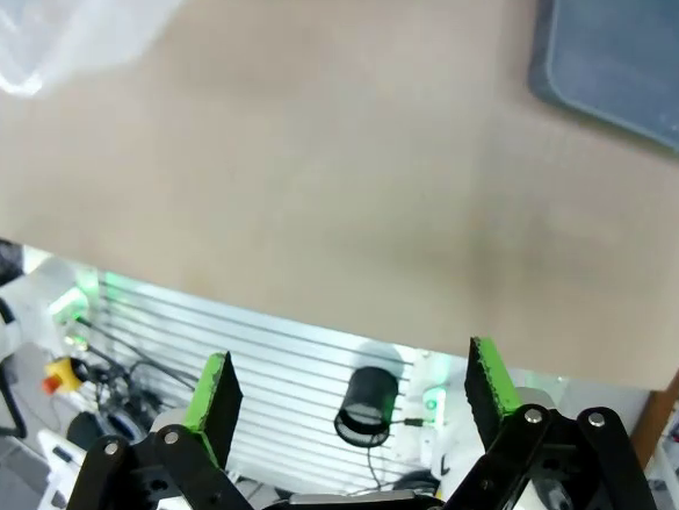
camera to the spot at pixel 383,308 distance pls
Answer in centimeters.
It's roughly 43.9 centimeters from the lens.
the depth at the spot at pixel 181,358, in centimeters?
The depth is 72.0 centimeters.
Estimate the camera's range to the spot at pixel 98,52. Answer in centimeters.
It's about 41.9 centimeters away.
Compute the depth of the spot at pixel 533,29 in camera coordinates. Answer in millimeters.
Its depth is about 318 millimeters.
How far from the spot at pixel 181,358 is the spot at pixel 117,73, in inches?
Best guess: 19.8 inches.
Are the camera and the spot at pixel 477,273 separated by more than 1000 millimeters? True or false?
false
